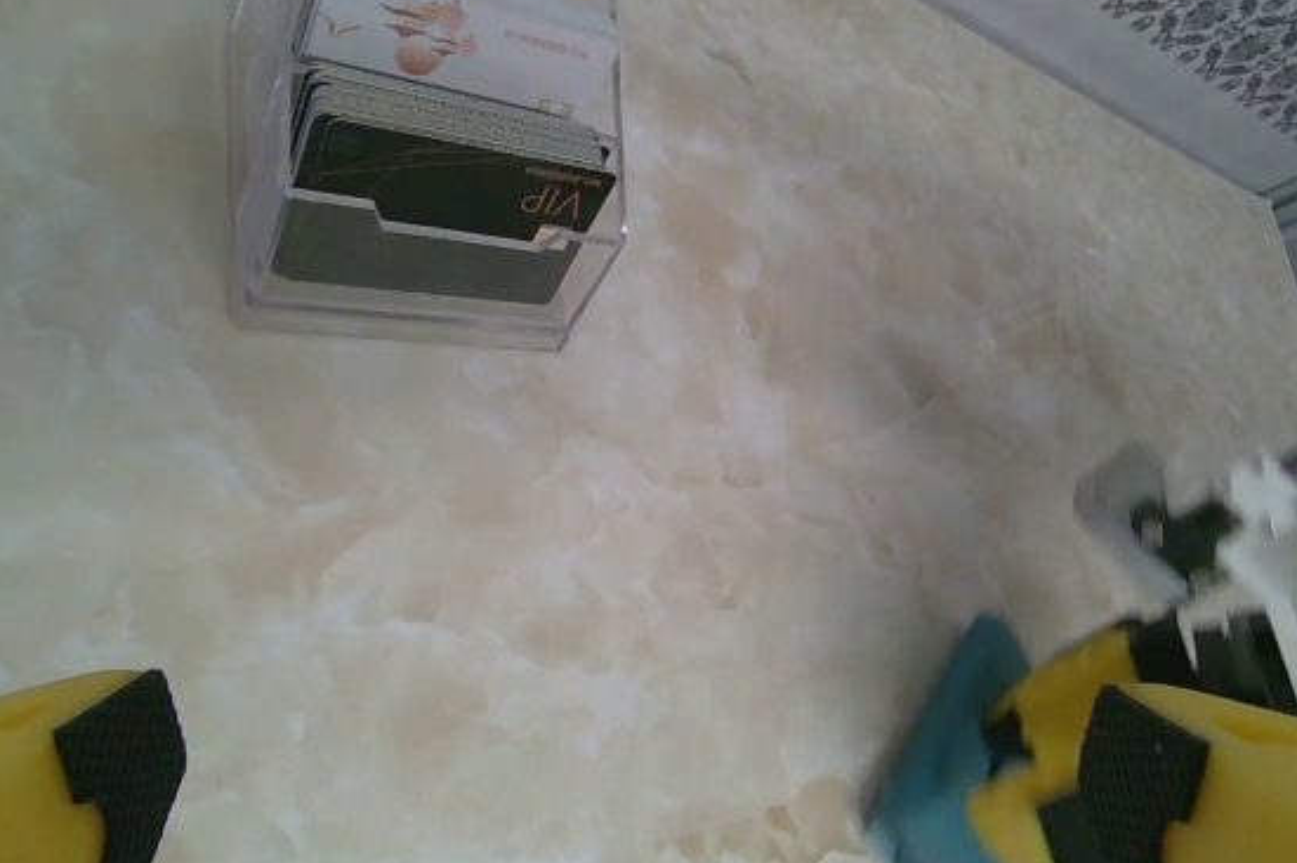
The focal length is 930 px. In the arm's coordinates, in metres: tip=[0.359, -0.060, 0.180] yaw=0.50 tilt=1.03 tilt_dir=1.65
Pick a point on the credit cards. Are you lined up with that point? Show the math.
Credit cards: at (453, 104)
Spot straight below the gripper: (229, 778)
Offset right in the image ~ 0.014 m
Offset up in the image ~ 0.166 m
Image right, in the arm's axes = (cos(yaw), sin(yaw)) = (cos(0.50), sin(0.50)) = (0.878, 0.479)
Image up, in the arm's axes = (-sin(yaw), cos(yaw)) = (-0.479, 0.878)
Move = offset right * image right + offset up * image up = 0.014 * (0.878, 0.479) + 0.166 * (-0.479, 0.878) = (-0.067, 0.152) m
Target = tip + move = (0.359, -0.060) + (-0.067, 0.152) = (0.292, 0.092) m
Length of the move = sqrt((-0.067)**2 + 0.152**2) = 0.166 m
Lined up (within 0.02 m)? 0.166 >= 0.02, so no
